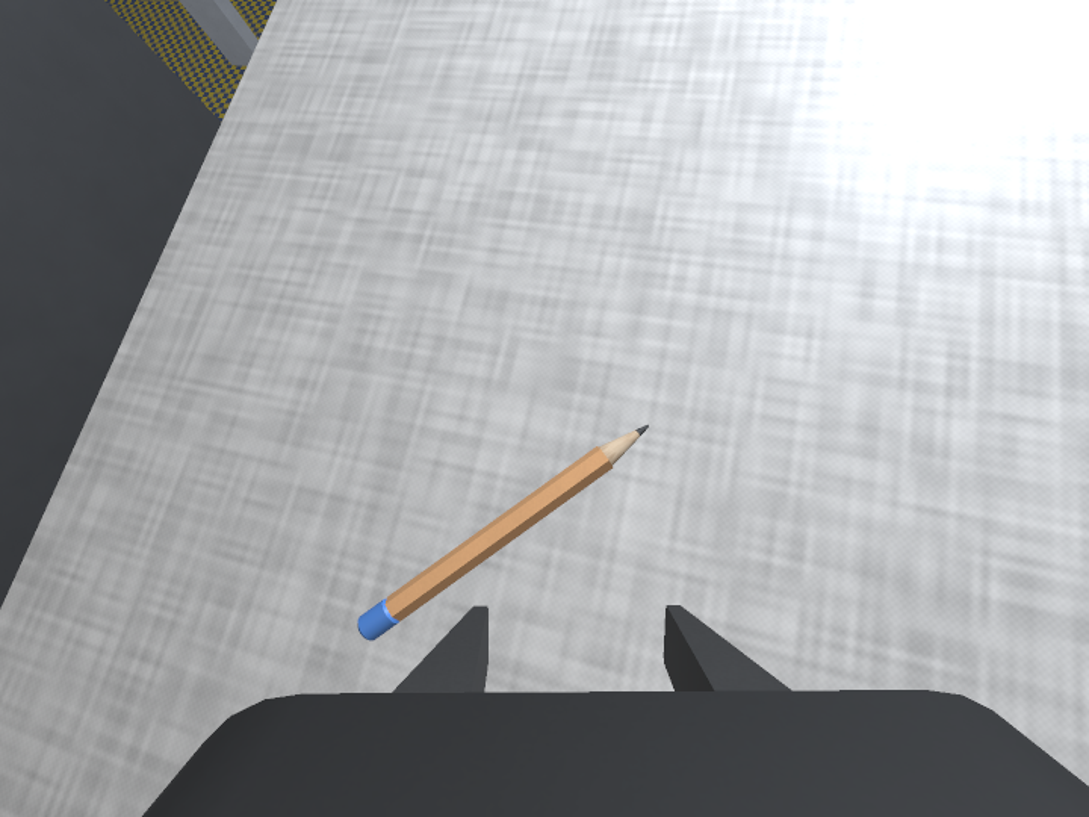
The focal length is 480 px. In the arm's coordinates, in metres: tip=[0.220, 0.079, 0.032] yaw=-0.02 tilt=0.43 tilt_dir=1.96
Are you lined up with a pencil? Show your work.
Pencil: at (493, 536)
Spot straight below the gripper: (590, 604)
Offset right in the image ≈ -0.030 m
Offset up in the image ≈ 0.020 m
Image right, in the arm's axes = (cos(yaw), sin(yaw)) = (cos(-0.02), sin(-0.02)) = (1.000, -0.020)
Image up, in the arm's axes = (-sin(yaw), cos(yaw)) = (0.020, 1.000)
Move = offset right · image right + offset up · image up = -0.030 · (1.000, -0.020) + 0.020 · (0.020, 1.000) = (-0.030, 0.021) m
New position = tip + move = (0.220, 0.079) + (-0.030, 0.021) = (0.190, 0.100) m
Distance to move = √((-0.030)² + 0.021²) = 0.037 m
Lined up (within 0.02 m)? 0.037 ≥ 0.02, so no
